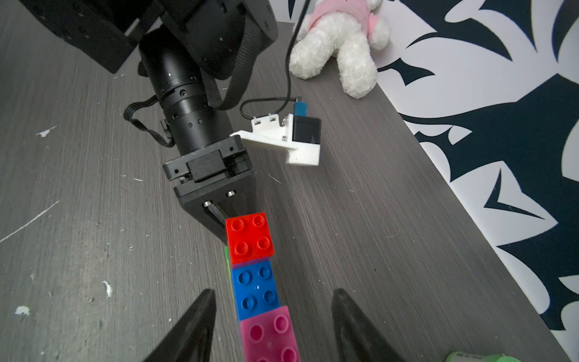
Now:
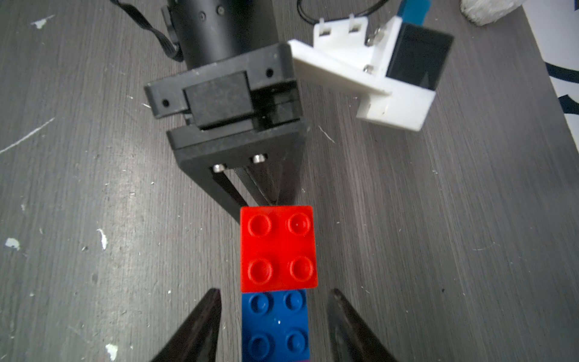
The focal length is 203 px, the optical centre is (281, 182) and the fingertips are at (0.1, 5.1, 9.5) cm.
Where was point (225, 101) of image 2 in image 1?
[210, 165]
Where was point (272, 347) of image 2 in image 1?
[255, 301]
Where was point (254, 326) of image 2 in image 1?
[242, 292]
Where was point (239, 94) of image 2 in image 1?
[217, 160]
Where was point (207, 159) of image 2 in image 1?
[200, 199]
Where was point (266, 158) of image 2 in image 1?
[235, 193]
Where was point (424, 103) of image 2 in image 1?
[316, 151]
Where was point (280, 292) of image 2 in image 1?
[255, 265]
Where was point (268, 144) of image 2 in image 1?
[235, 184]
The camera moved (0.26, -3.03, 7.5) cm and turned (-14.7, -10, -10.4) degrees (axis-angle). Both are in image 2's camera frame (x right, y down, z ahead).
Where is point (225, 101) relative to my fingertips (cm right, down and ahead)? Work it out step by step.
Same point in image 1: (210, 165)
Lens distortion: small
With the camera's turn undone = (210, 165) rotated by (14.7, 10, 10.4) degrees = (254, 102)
Shift in x = 254 − 225 = 29 px
Pixels from centre = 254 − 281 = -27 px
Depth = (focal length × move right − pixels from centre × move ahead) / shift = (203 × 0.26 − (-27) × 7.5) / 29 = (52.78 − (-202.5)) / 29 = 255.28 / 29 = 8.8 cm
Right of the camera ≈ -2.4 cm
Down from the camera ≈ -3.3 cm
Offset = (right, down, depth) − fingertips = (-2.4, -3.3, 8.8) − (0.1, 5.1, 9.5) = (-2.5, -8.4, -0.7) cm
Between the fingers? no
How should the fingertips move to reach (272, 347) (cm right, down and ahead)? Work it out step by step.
Same point in image 1: (255, 301)
Lens distortion: small
With the camera's turn undone = (255, 301) rotated by (14.7, 10, 10.4) degrees = (277, 235)
Shift in y = 235 − 347 = -112 px
Pixels from centre = 235 − 182 = 53 px
Depth = (focal length × move down − pixels from centre × move ahead) / shift = (203 × (-3.03) − 53 × 7.5) / (-112) = (-615.09 − 397.5) / (-112) = -1012.59 / (-112) = 9.0 cm
Right of the camera ≈ -0.4 cm
Down from the camera ≈ 6.8 cm
Offset = (right, down, depth) − fingertips = (-0.4, 6.8, 9.0) − (0.1, 5.1, 9.5) = (-0.5, 1.7, -0.5) cm
Between the fingers? maybe
